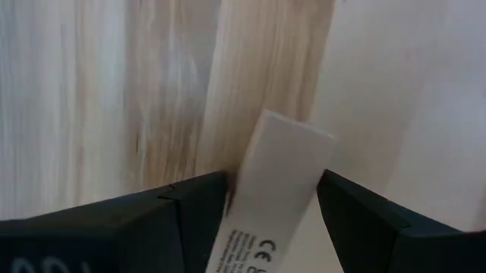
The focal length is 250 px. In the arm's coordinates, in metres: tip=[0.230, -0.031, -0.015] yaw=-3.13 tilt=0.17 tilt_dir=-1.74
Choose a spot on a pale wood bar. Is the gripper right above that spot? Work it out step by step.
Pale wood bar: pixel (277, 189)
Spot straight below the gripper: (268, 181)
Offset right in the picture ≈ 0.002 m
Offset up in the picture ≈ 0.002 m
Picture right, in the arm's axes = (cos(yaw), sin(yaw)) = (cos(-3.13), sin(-3.13)) = (-1.000, -0.012)
Picture up, in the arm's axes = (-sin(yaw), cos(yaw)) = (0.012, -1.000)
Move = offset right · picture right + offset up · picture up = 0.002 · (-1.000, -0.012) + 0.002 · (0.012, -1.000) = (-0.002, -0.002) m
Goal = tip + move = (0.230, -0.031) + (-0.002, -0.002) = (0.228, -0.033) m
Length of the move = √((-0.002)² + (-0.002)²) = 0.003 m
Lined up (within 0.02 m)? 0.003 < 0.02, so yes
